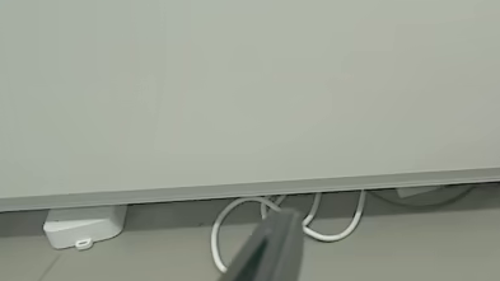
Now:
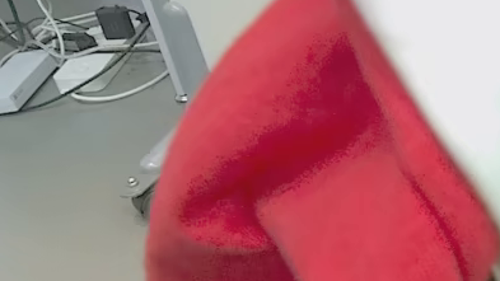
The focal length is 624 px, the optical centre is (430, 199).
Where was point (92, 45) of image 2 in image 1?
out of view
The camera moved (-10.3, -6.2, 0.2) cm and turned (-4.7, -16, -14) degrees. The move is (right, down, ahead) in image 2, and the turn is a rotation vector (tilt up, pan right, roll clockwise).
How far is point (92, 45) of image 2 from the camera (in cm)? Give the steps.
In image 1: out of view, so can't triangulate
Depth ≈ 126.2 cm
